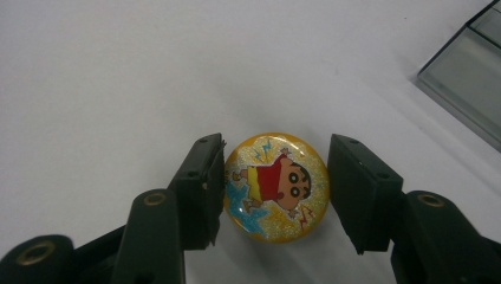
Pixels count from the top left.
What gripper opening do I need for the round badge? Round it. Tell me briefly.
To grasp the round badge, the gripper must open about 4 cm.
